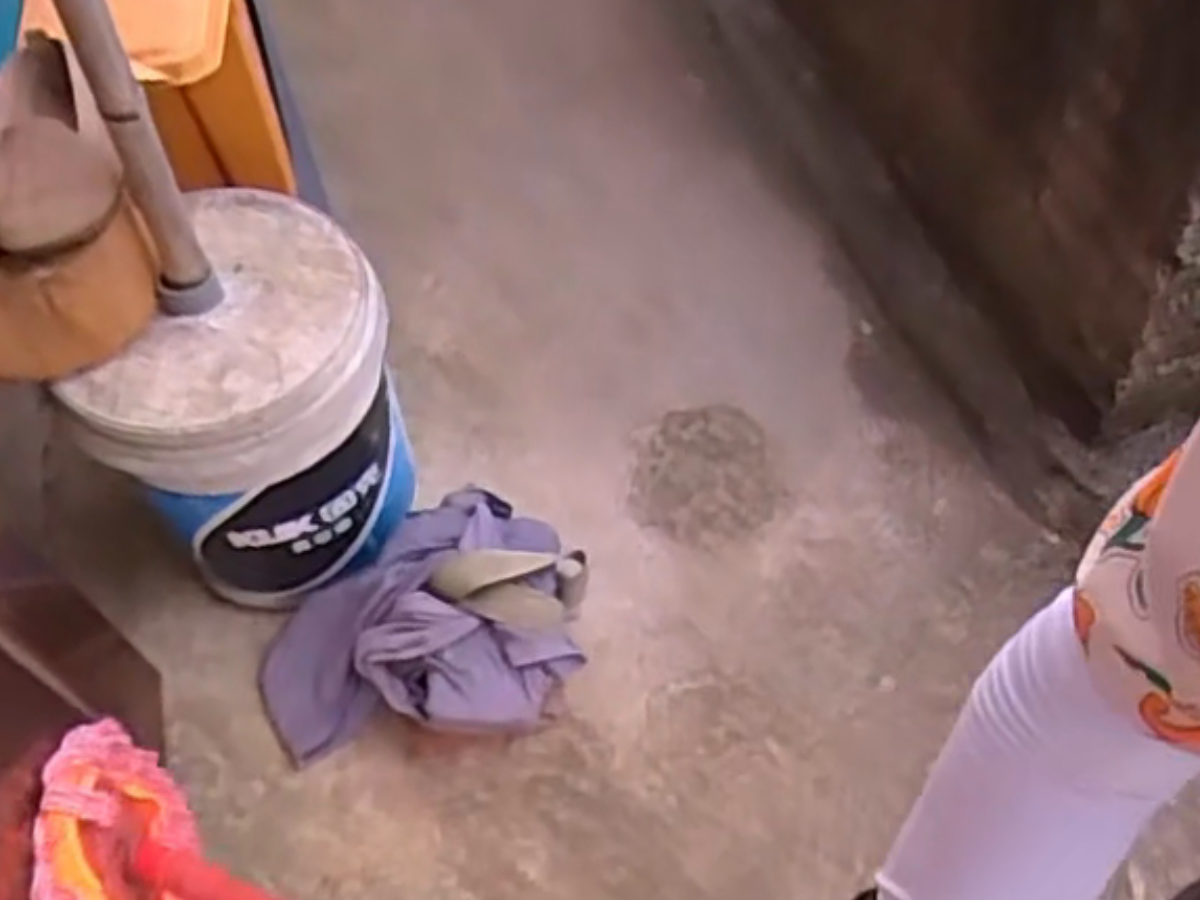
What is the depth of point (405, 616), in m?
1.16
